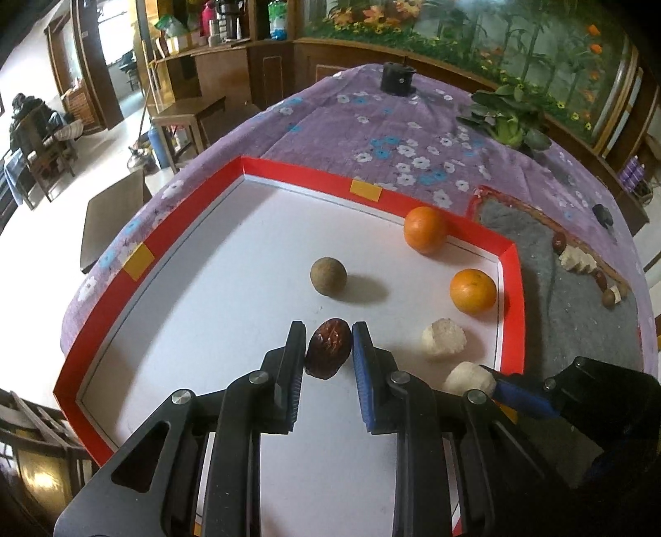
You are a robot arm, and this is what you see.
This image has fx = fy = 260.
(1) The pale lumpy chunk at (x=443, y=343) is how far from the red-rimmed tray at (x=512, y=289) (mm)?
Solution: 80mm
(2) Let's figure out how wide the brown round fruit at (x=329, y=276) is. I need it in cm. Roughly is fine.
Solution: 2cm
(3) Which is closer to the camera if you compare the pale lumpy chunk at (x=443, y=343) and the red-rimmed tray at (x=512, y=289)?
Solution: the pale lumpy chunk
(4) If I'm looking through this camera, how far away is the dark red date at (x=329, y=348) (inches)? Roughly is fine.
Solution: 4in
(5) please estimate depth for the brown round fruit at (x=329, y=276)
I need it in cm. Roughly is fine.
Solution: 15cm
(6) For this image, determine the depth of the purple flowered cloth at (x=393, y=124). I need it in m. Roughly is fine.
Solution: 0.32m
